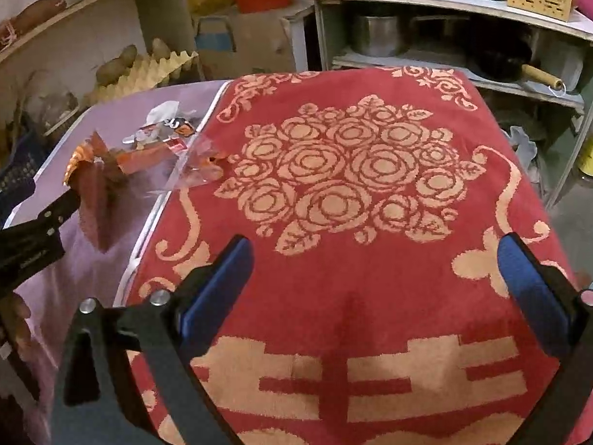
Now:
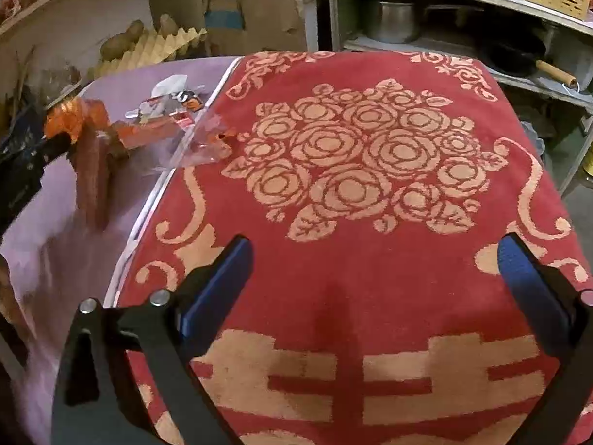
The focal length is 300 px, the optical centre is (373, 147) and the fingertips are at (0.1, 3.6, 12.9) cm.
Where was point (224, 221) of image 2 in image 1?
[218, 238]
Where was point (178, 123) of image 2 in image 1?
[172, 149]
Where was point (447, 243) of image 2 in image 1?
[425, 251]
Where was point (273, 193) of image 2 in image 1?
[262, 210]
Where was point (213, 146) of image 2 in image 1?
[205, 168]
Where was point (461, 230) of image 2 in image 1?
[438, 238]
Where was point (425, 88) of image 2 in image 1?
[406, 102]
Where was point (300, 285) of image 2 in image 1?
[287, 295]
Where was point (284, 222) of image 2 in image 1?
[272, 237]
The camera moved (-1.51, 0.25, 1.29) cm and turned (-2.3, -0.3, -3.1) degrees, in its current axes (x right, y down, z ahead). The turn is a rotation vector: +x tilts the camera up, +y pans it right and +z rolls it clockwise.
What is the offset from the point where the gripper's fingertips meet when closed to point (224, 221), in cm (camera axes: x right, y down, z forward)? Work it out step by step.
Same point in image 1: (218, 238)
Lens distortion: too large to triangulate
Estimated depth ~ 19.1 cm
Right of the camera ~ -10.7 cm
Down from the camera ~ 5.3 cm
From the fingertips = (right, down, depth) - fingertips = (-10.7, 5.3, 19.1) - (0.1, 3.6, 12.9) = (-10.8, 1.7, 6.2) cm
Between the fingers? no
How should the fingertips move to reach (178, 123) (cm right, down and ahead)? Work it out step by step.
Same point in image 1: (172, 149)
Lens distortion: too large to triangulate
Estimated depth ~ 20.1 cm
Right of the camera ~ -15.5 cm
Down from the camera ~ -1.9 cm
From the fingertips = (right, down, depth) - fingertips = (-15.5, -1.9, 20.1) - (0.1, 3.6, 12.9) = (-15.6, -5.5, 7.2) cm
Between the fingers? no
